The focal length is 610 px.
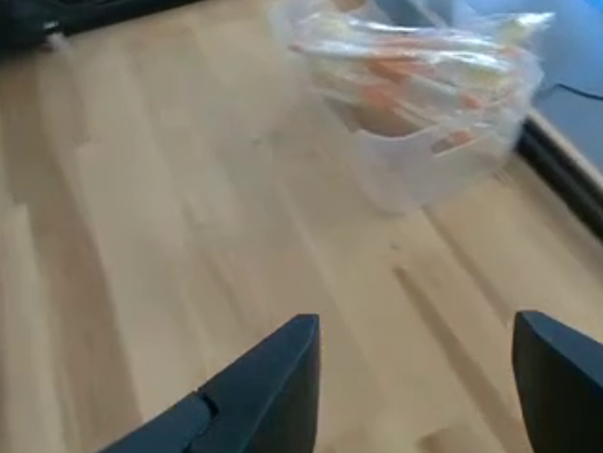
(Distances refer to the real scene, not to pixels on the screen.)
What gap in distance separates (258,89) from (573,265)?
312 millimetres

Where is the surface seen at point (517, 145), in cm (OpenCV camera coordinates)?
(17.0, -6.4, 46.4)

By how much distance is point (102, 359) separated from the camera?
395mm

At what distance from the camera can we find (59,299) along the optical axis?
43.0cm

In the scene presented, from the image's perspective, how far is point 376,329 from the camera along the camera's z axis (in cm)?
38.4

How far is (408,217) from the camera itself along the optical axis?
44.1cm

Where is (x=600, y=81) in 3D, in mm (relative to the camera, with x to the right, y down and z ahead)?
(928, -451, 1799)

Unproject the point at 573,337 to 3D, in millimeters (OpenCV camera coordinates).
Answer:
(41, 17, 88)

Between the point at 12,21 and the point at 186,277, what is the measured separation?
34.8cm

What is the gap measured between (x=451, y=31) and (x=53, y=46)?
0.399m

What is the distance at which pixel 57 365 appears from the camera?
1.300 feet

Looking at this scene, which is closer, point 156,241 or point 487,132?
point 487,132

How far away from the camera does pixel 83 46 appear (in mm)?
625

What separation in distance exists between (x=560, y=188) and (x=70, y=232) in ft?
1.193

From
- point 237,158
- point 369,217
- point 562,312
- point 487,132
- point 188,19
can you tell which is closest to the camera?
point 562,312

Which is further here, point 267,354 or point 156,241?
point 156,241

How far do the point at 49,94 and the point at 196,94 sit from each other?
137mm

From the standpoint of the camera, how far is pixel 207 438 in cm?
6.3

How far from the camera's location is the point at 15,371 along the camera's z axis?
39.7cm

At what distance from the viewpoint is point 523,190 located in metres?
0.443

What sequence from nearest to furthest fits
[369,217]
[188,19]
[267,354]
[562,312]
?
[267,354]
[562,312]
[369,217]
[188,19]

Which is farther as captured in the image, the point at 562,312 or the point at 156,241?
the point at 156,241

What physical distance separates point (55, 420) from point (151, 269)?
11.3 centimetres
